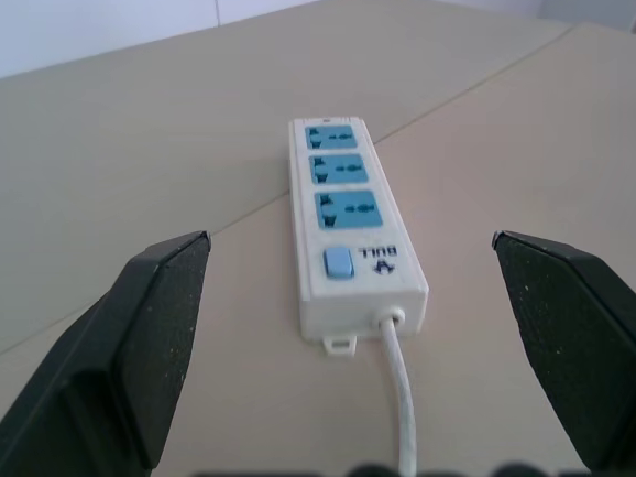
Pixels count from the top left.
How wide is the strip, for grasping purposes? Approximately 0.055 m.
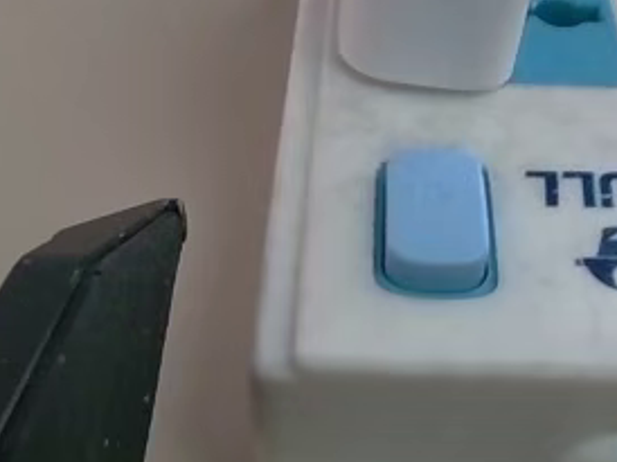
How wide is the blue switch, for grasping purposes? Approximately 0.012 m.
